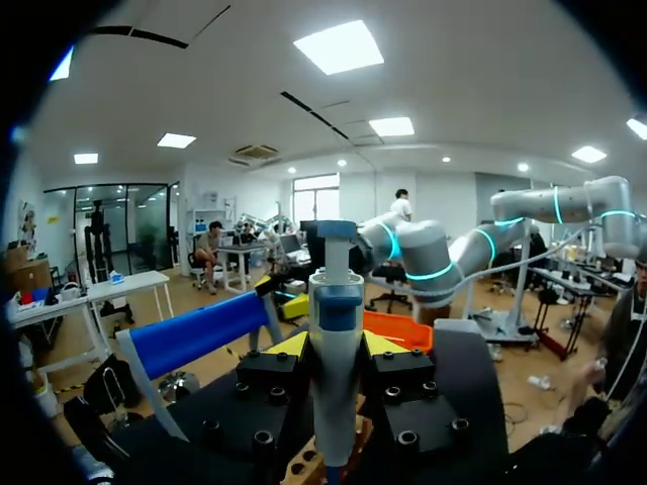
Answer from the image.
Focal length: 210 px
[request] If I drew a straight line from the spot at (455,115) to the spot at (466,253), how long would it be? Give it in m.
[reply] I get 2.852 m.
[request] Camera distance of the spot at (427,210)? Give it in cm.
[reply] It's 487.0 cm away.
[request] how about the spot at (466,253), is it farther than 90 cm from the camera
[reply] nope
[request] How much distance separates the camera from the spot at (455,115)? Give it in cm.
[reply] That's 211.0 cm.
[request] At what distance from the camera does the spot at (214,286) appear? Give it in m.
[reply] Roughly 3.449 m from the viewpoint.
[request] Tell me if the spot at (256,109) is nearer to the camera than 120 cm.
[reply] nope
